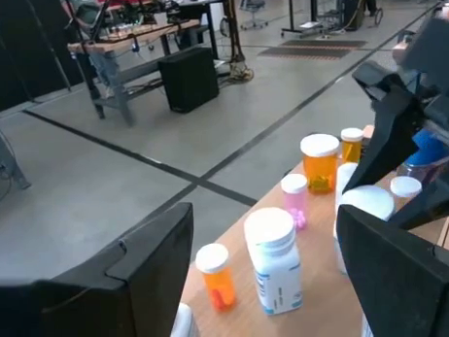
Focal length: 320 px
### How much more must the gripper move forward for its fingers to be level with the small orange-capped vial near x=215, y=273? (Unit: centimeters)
11.1

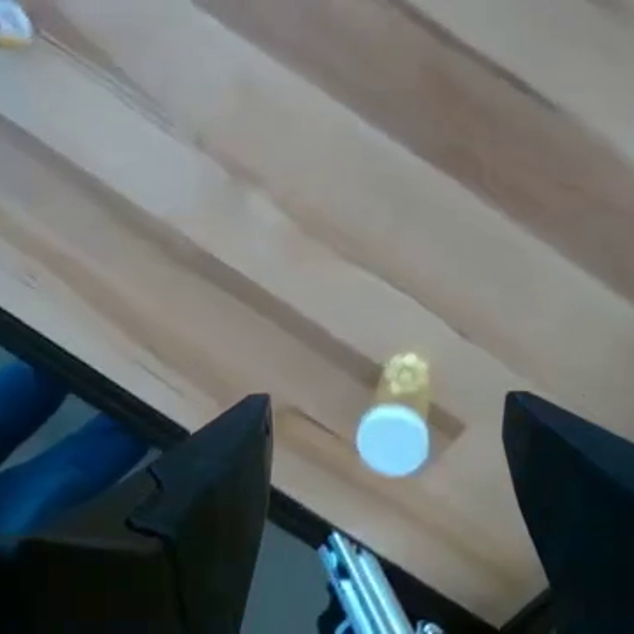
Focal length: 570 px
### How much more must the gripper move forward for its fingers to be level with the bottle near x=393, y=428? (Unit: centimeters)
9.0

